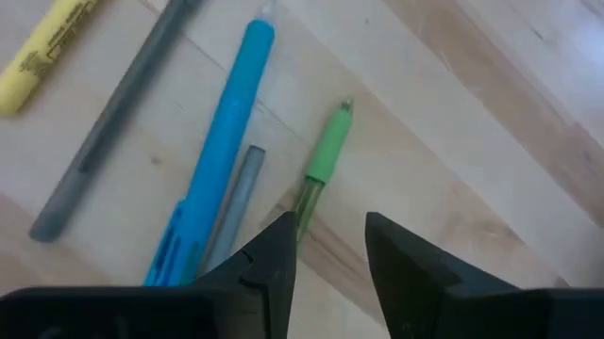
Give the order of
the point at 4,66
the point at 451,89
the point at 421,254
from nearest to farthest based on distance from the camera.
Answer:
the point at 421,254 → the point at 4,66 → the point at 451,89

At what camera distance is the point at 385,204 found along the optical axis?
153mm

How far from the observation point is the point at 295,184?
0.142 metres

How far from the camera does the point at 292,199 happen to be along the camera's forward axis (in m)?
0.141

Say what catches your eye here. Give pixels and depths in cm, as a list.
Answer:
- blue marker (221, 141): 12.4 cm
- grey pen (113, 132): 12.3 cm
- green pen (326, 154): 14.3 cm

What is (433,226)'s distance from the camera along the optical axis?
159 millimetres

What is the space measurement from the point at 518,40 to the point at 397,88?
91 mm

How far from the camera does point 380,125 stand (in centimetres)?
15.5

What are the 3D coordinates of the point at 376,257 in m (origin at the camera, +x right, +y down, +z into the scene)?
(0.022, 0.026, 0.093)

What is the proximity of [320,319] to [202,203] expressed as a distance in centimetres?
7.5

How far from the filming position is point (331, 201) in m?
0.146

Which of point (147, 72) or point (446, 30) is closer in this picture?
point (147, 72)

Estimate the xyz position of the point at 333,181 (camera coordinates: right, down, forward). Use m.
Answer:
(0.014, 0.004, 0.147)

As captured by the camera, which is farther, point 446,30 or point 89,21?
point 446,30

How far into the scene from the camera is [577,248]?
0.599 feet

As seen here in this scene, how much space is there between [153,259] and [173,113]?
2.39 inches

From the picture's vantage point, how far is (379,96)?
0.513 ft

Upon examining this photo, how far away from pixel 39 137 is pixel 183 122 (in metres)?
0.053
